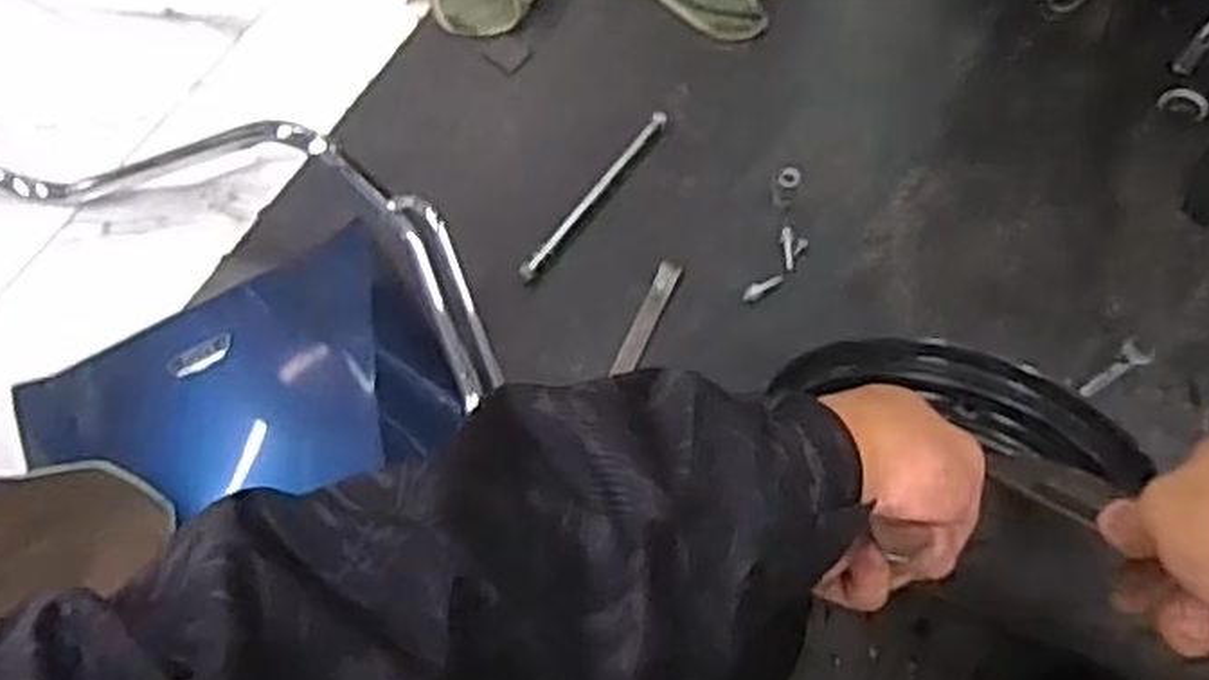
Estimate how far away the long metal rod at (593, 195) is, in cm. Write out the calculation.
Endpoints: (666, 114), (522, 280)
True span ≈ 22.2 cm
Span in the image = √((666 − 522)² + (280 − 114)²) = 220 px
Focal length ≈ 1010 px
Distance = focal length × true span / span in the image = 1010 × 22.2 / 220 = 101.9 cm
